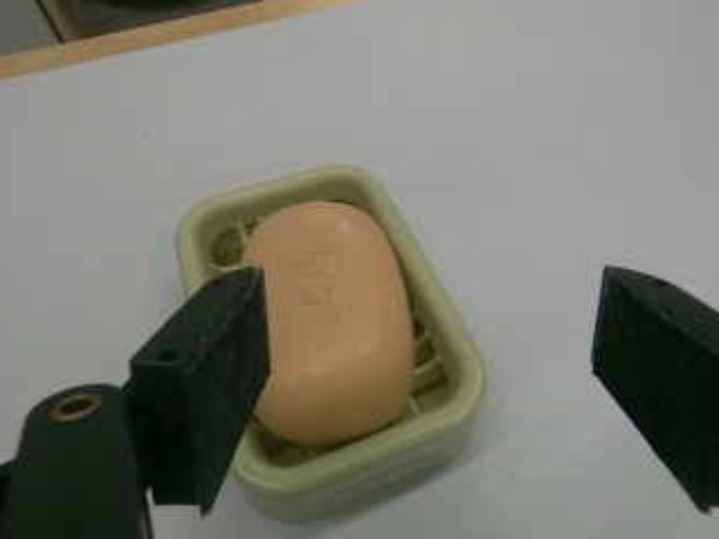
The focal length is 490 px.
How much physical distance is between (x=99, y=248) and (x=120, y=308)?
0.037 meters

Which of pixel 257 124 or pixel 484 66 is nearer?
pixel 257 124

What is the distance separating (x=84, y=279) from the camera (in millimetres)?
216

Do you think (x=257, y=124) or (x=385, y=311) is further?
(x=257, y=124)

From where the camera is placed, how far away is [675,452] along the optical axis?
7.6 centimetres

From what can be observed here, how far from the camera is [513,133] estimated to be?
0.879 ft

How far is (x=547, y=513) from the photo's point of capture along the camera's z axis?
156mm

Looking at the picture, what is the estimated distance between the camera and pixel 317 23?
13.42 inches

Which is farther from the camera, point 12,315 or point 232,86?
point 232,86

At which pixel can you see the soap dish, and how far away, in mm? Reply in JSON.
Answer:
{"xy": [338, 472], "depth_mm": 137}

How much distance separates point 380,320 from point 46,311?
0.484ft

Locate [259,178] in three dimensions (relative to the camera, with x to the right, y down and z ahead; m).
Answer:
(-0.050, -0.046, 0.251)

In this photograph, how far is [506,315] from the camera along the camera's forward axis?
0.200 metres

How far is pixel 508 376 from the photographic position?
0.184 meters

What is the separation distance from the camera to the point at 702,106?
0.920ft

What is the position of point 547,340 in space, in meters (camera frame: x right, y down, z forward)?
(0.076, 0.028, 0.193)

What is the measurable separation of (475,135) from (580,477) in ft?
0.589

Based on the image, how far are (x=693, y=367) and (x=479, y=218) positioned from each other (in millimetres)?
165
